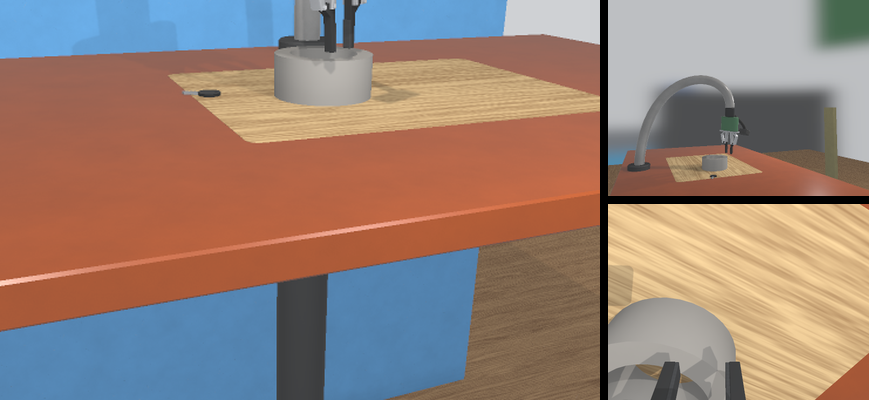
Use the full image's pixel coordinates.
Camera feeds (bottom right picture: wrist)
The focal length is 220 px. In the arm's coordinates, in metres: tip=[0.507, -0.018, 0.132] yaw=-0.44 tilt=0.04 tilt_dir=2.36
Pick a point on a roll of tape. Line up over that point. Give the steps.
Roll of tape: pixel (654, 344)
Spot straight below the gripper: (712, 304)
Error right in the image ≈ -0.028 m
Error up in the image ≈ 0.002 m
Image right, in the arm's axes = (cos(yaw), sin(yaw)) = (cos(-0.44), sin(-0.44)) = (0.905, -0.426)
Image up, in the arm's axes = (-sin(yaw), cos(yaw)) = (0.426, 0.905)
Move = error right · image right + error up · image up = -0.028 · (0.905, -0.426) + 0.002 · (0.426, 0.905) = (-0.024, 0.014) m
Target = tip + move = (0.507, -0.018) + (-0.024, 0.014) = (0.483, -0.004) m
Length of the move = √((-0.024)² + 0.014²) = 0.028 m
Already lined up (within 0.02 m)? 0.028 ≥ 0.02, so no
